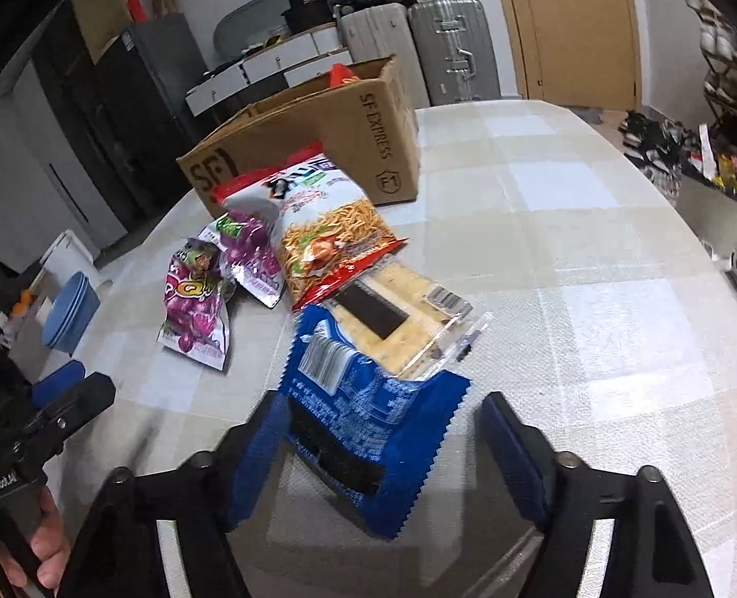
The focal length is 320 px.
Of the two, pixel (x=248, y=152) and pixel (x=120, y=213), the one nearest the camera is pixel (x=248, y=152).
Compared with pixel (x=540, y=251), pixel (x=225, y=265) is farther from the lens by 1in.
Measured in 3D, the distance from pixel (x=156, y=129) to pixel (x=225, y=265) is 86in.
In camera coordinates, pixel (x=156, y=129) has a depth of 60in.
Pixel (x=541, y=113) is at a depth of 13in.
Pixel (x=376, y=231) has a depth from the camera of 8in.
